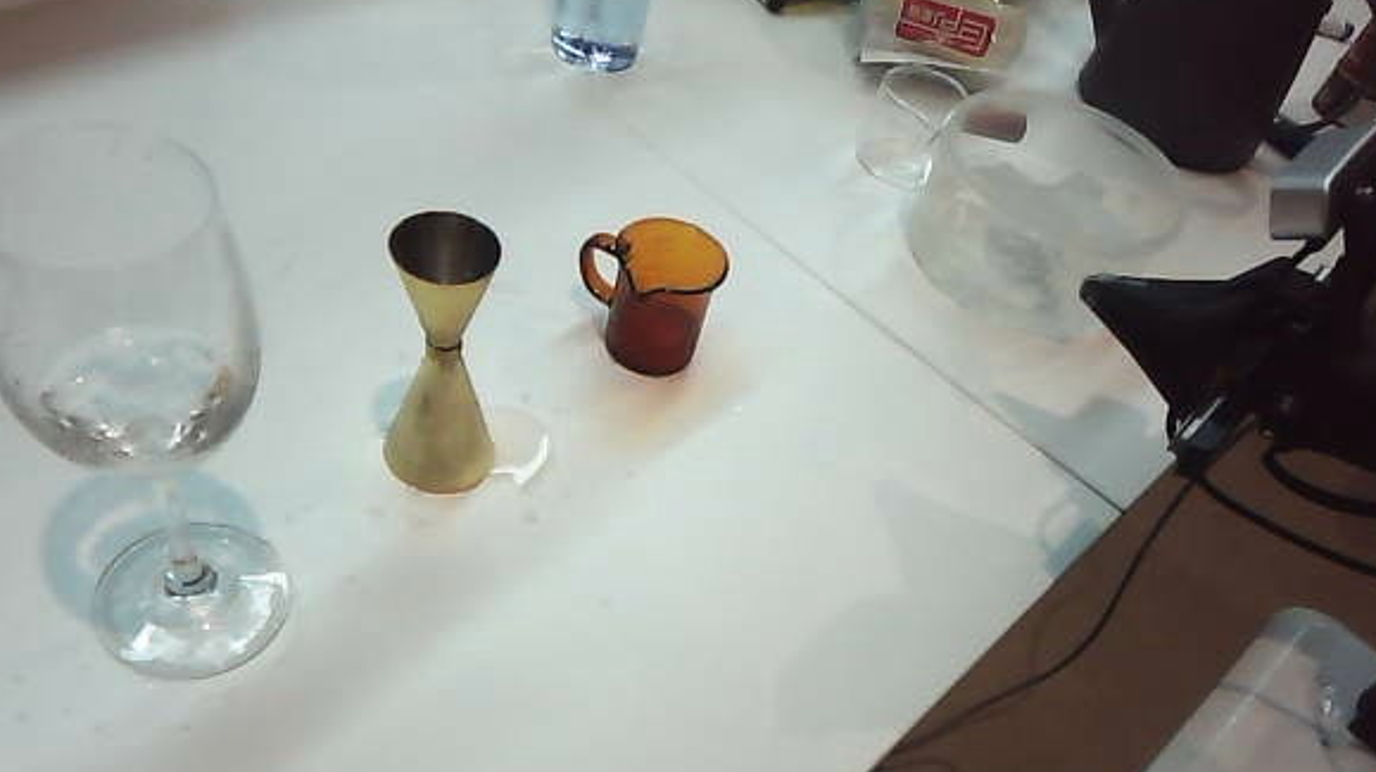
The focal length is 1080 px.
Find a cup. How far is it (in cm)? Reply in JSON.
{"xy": [671, 269], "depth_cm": 54.7}
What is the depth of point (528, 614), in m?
0.47
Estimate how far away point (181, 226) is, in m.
0.32
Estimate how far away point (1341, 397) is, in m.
0.45
